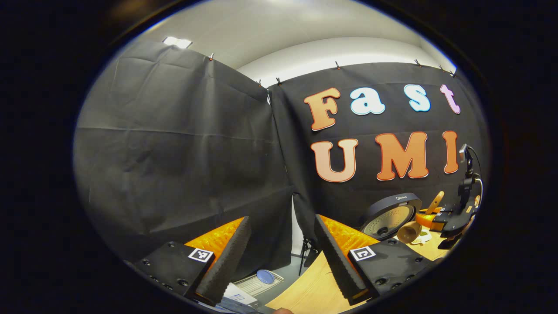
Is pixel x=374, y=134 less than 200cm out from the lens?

yes

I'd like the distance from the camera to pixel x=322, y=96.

approx. 97.0cm

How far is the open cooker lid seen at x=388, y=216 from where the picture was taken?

approx. 30.4cm

